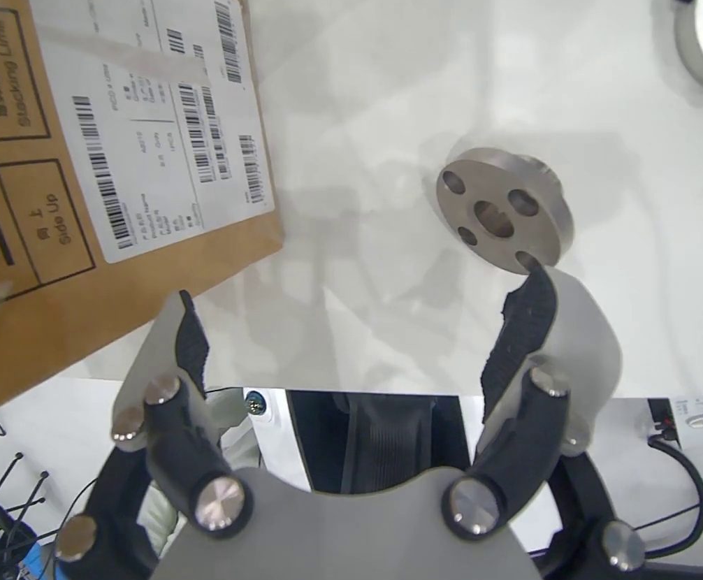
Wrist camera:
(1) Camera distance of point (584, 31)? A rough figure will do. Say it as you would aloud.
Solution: eleven centimetres
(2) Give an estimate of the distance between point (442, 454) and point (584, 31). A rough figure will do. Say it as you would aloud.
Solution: fifty-seven centimetres
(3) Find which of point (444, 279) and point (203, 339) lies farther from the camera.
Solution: point (444, 279)
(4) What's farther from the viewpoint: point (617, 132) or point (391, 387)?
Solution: point (391, 387)
